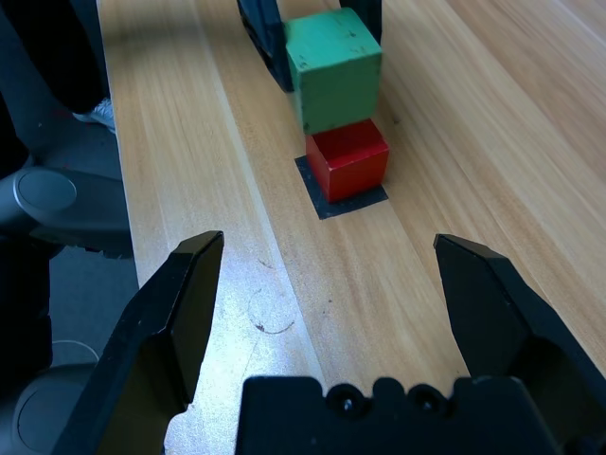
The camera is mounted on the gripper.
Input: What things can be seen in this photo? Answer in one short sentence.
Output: A green block, a red block, a flat black patch, a tabletop, black gripper jaws, parts of dark robotic equipment and a shoe are in view.
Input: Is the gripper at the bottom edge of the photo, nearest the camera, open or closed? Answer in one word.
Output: Open
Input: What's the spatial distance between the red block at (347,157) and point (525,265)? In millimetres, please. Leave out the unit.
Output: 125
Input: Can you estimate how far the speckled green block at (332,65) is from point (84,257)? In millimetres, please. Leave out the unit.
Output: 1165
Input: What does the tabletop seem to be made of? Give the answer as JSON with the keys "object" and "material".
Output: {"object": "tabletop", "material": "wood or wood-look laminate"}
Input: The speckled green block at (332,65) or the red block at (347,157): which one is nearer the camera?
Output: speckled green block
